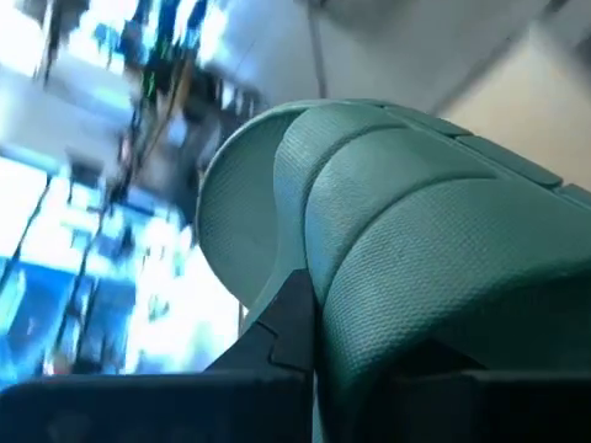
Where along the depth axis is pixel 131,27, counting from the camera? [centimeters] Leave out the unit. 343.3
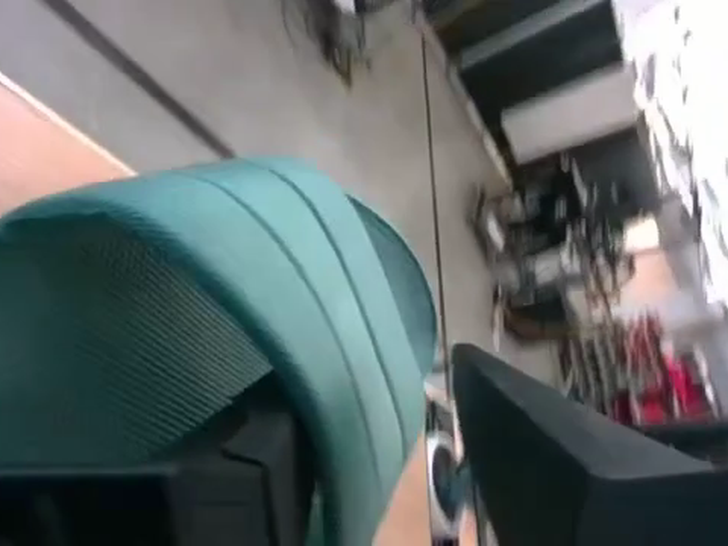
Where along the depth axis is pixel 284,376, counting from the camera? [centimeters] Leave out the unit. 7.5
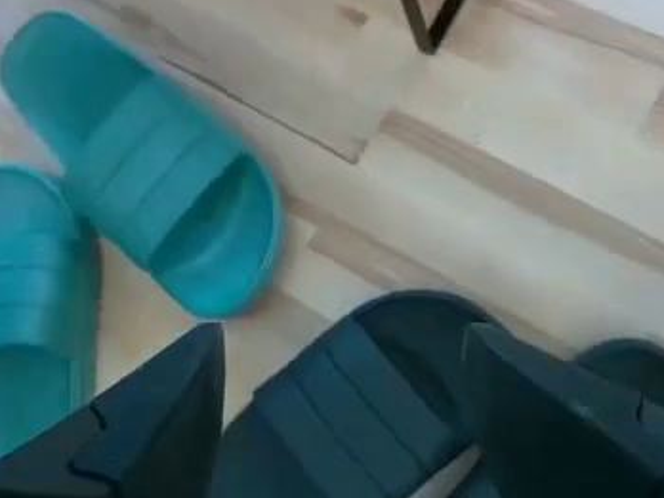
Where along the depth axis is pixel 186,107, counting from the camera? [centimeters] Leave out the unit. 35.9
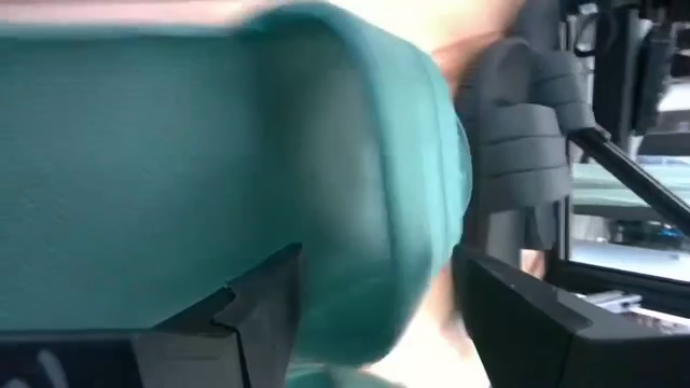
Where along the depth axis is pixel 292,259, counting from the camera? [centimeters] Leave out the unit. 9.1
